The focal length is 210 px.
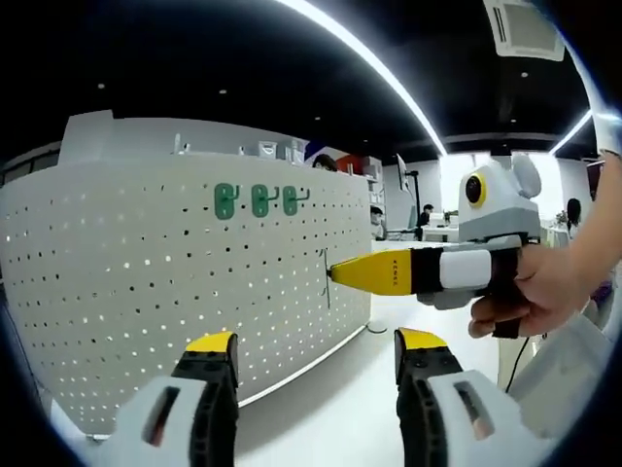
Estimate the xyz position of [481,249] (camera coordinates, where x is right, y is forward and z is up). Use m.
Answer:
(0.092, 0.086, -0.006)

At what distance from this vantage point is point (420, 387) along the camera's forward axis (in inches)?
2.14

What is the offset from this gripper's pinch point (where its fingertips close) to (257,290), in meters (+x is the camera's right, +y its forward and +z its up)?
(-0.076, 0.144, -0.021)

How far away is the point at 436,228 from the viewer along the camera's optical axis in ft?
10.689

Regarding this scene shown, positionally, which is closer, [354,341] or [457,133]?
[354,341]

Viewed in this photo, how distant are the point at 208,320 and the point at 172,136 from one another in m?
2.866

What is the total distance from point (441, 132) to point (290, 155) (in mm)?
3519

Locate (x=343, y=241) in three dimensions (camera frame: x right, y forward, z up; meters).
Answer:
(0.058, 0.405, -0.007)

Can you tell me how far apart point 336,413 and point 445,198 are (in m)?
5.780

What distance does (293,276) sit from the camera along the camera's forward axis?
0.316 m

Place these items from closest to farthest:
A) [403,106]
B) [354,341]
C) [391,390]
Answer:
[391,390] → [354,341] → [403,106]

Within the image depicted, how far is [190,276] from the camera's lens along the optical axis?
0.204 metres

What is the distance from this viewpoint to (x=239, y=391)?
0.781 feet

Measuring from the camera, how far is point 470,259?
87 millimetres

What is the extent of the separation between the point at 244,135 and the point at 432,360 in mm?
3404

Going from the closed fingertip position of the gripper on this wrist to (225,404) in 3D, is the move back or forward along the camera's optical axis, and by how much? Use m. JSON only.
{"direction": "back", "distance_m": 0.068}

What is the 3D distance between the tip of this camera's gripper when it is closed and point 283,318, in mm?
199

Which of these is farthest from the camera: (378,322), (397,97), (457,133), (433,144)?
(433,144)

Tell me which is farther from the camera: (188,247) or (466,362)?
(466,362)

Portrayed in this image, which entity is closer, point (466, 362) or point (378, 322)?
point (466, 362)

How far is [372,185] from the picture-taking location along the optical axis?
4.514 metres

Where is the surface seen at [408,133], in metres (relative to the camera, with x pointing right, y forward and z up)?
(2.071, 3.757, 2.292)

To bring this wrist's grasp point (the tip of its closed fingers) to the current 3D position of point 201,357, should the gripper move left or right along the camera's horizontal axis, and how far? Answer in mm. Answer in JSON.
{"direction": "left", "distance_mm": 46}

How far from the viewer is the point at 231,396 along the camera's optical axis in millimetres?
64

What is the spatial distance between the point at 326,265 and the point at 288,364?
0.193 metres

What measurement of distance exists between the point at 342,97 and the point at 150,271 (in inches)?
128.90

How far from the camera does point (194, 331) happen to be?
20.2cm
